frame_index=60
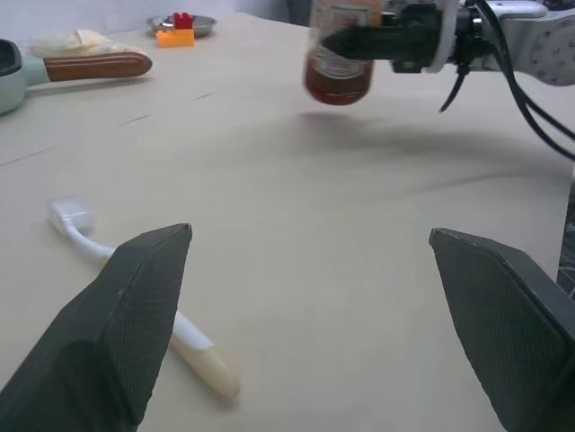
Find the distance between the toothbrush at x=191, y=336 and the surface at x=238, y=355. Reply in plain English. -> About 0.9 inches.
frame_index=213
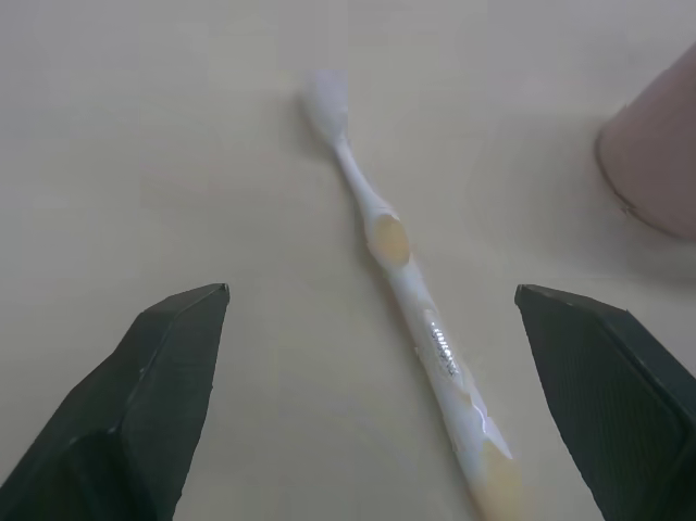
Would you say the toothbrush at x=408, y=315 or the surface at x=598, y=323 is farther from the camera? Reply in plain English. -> The toothbrush at x=408, y=315 sits farther back.
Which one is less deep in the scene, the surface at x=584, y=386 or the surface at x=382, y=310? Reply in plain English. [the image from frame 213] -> The surface at x=584, y=386 is nearer the lens.
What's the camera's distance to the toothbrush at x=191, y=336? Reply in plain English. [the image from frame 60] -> Close to 6.4 inches.
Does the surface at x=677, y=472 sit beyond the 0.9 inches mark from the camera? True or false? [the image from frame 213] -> true
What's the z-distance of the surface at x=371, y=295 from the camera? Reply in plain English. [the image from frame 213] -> Roughly 6.4 inches.
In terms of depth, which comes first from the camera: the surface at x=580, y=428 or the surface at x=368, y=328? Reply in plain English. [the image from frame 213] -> The surface at x=580, y=428 is nearer.
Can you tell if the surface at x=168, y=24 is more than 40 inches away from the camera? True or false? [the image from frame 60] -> false
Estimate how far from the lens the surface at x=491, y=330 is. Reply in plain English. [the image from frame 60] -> 2.8 inches.
